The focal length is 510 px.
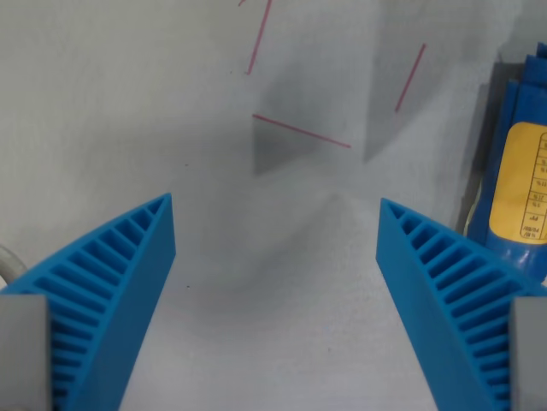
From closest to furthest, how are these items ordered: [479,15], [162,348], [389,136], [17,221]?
[479,15], [389,136], [17,221], [162,348]

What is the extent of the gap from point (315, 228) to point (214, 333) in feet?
0.27

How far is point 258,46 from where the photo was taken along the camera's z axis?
0.22 m

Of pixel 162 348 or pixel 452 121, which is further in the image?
pixel 162 348

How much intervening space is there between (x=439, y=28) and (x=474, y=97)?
3.3 cm

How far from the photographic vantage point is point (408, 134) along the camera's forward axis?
229 mm

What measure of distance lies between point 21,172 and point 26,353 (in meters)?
0.18

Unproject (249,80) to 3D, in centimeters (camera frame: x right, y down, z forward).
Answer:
(-1.1, -5.6, 22.2)

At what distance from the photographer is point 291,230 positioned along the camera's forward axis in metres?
0.25

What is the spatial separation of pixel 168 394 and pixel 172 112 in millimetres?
162

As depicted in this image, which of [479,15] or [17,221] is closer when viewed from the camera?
[479,15]

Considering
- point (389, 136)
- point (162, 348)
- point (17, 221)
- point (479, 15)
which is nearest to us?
point (479, 15)

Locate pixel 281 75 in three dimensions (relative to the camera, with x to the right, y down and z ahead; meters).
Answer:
(0.002, -0.057, 0.221)

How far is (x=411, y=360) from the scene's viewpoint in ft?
0.92

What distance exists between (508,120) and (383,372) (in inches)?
5.94

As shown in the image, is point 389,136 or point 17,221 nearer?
point 389,136

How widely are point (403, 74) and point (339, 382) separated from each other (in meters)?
0.17

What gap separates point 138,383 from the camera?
0.956 ft

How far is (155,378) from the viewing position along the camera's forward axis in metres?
0.29

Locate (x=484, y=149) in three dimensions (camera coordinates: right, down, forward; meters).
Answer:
(0.092, -0.027, 0.231)

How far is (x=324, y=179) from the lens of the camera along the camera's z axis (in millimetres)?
239

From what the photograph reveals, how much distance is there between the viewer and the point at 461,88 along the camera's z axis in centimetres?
22.0

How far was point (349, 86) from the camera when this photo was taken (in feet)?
0.73
